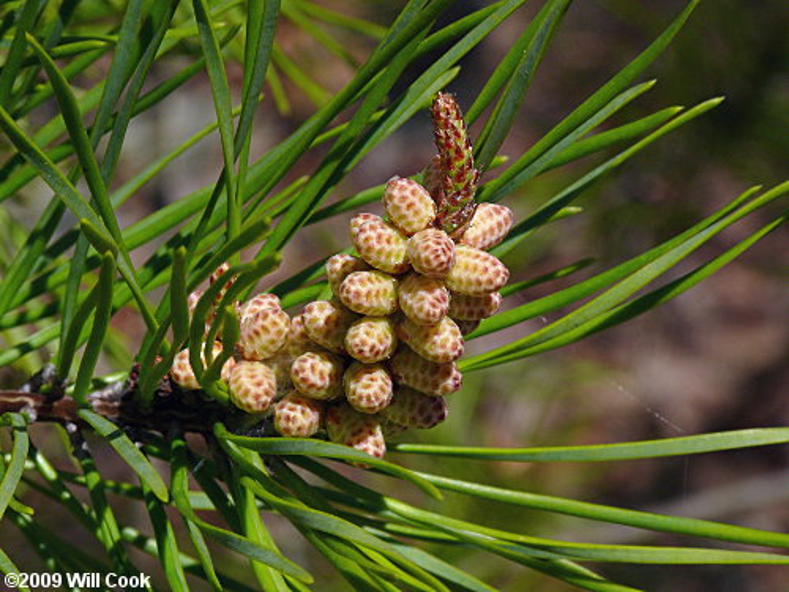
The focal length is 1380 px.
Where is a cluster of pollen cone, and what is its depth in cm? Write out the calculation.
Pixel: (379, 311)
Opposite edges: (278, 431), (477, 172)
Span in pixels = √((477 - 278)² + (431 - 172)²) = 327 px
Actual span ≈ 3.5 cm
Depth = focal length · actual span / span in pixels = 1380 · 3.5 / 327 = 14.8 cm
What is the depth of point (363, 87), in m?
0.146
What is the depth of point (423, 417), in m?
0.152
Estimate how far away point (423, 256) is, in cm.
13.9
